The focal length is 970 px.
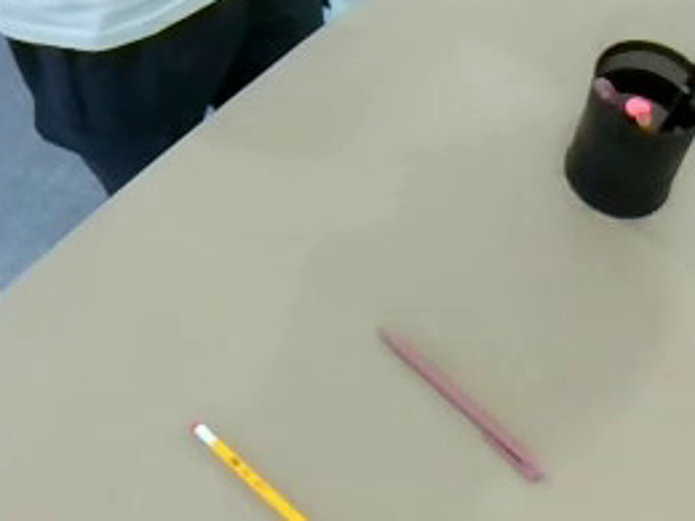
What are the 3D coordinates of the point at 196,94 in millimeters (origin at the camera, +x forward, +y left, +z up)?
(1076, 167, 188)

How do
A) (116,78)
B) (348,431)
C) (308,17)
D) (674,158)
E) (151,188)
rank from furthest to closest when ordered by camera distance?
(308,17) → (116,78) → (151,188) → (674,158) → (348,431)

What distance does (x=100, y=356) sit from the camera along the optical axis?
0.63 meters

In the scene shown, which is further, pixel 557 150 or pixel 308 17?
pixel 308 17

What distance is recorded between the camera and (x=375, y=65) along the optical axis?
758mm

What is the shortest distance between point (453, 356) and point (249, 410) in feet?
0.45

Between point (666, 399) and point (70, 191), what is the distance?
1.44 m

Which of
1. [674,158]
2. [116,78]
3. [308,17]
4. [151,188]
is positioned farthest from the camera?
[308,17]

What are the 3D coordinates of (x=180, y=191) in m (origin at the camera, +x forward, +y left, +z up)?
(0.696, 0.120, 0.051)

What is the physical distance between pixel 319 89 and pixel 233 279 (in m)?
0.18

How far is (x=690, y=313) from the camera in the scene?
25.75 inches

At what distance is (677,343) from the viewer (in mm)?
643

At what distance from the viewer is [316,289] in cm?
65.6

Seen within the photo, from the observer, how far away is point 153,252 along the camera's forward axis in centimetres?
66.8

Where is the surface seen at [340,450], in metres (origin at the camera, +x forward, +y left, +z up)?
(0.599, 0.003, -0.118)

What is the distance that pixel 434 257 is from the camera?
2.201ft

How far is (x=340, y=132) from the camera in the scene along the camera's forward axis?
2.379 ft

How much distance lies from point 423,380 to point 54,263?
27.0 centimetres

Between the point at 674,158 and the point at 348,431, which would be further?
the point at 674,158

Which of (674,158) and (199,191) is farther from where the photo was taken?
(199,191)

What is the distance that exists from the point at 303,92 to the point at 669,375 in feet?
1.12

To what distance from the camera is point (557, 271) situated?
669 millimetres

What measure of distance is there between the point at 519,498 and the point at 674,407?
126 mm
